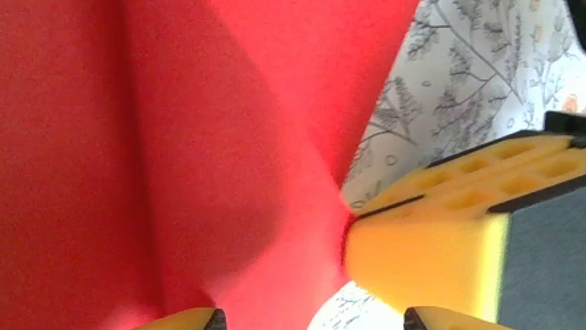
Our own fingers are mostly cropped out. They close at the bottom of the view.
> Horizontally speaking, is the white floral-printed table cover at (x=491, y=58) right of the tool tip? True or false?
True.
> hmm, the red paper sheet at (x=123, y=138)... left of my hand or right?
Left.
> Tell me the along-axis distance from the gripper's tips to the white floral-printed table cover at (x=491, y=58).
123 millimeters.
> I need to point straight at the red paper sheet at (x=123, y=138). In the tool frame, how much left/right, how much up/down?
Left: 34 millimeters; up: 33 millimeters.
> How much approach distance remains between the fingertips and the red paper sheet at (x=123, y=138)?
12 millimeters.
